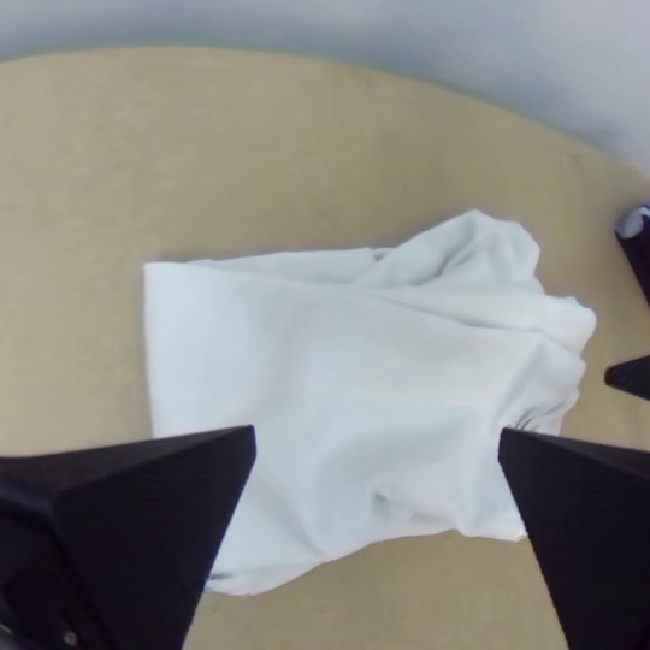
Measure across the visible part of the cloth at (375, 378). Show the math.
Physical size ≈ 19.3 cm
Opposite edges: (354, 249), (401, 537)
Apparent size = √((401 - 354)² + (537 - 249)²) = 292 px
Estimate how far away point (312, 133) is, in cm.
29.4
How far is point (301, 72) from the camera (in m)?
0.30
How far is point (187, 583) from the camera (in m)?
0.07
